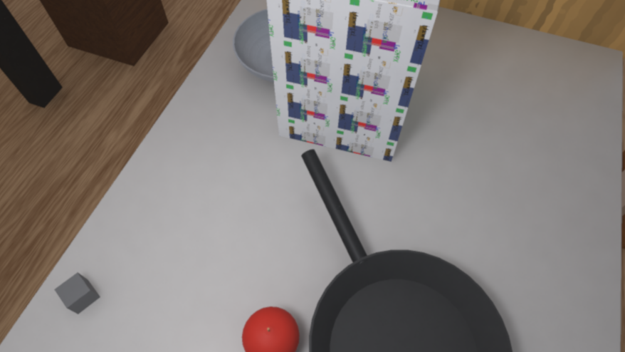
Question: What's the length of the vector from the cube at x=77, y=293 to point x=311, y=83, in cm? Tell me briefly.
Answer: I get 40.5cm.

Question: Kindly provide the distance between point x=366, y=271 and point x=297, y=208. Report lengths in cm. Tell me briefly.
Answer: They're about 14.4cm apart.

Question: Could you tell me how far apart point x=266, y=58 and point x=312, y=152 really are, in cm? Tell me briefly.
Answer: About 27.6cm.

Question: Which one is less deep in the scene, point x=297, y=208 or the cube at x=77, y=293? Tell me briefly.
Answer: Closer: the cube at x=77, y=293

